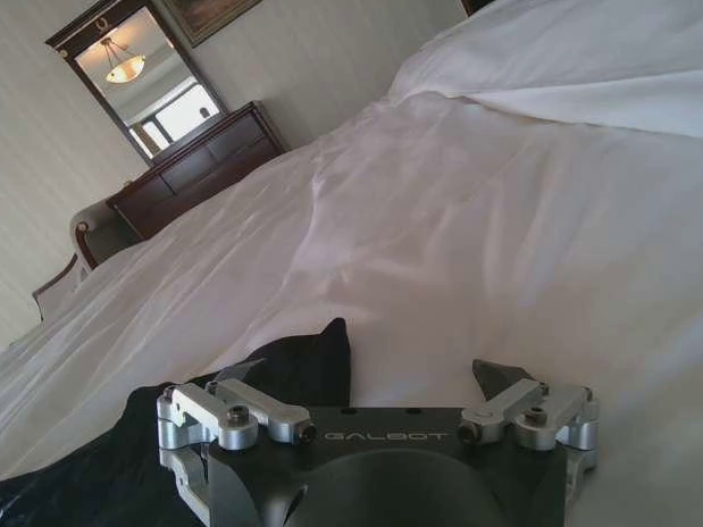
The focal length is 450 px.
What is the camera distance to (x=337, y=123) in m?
3.227

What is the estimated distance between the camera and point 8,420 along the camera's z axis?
1.490 ft

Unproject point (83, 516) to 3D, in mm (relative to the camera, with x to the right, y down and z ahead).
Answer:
(-148, 140, 241)

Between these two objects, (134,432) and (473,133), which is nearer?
(134,432)

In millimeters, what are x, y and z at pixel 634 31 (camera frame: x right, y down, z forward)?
(181, -149, 285)

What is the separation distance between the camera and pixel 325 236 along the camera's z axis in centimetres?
41.1

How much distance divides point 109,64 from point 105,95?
20.8cm

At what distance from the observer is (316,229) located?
0.440m

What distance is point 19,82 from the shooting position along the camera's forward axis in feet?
9.619

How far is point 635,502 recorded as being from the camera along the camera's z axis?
0.352 feet

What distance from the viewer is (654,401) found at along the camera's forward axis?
123 mm

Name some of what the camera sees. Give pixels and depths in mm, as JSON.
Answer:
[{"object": "shirt", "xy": [105, 467], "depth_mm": 272}]

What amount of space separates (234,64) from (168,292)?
2.906 m

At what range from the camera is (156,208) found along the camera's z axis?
2858mm

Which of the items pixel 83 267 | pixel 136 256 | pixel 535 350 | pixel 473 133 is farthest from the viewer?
pixel 83 267

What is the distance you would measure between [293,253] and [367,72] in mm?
3008

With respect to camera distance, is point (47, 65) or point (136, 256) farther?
point (47, 65)

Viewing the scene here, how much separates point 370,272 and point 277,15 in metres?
3.175
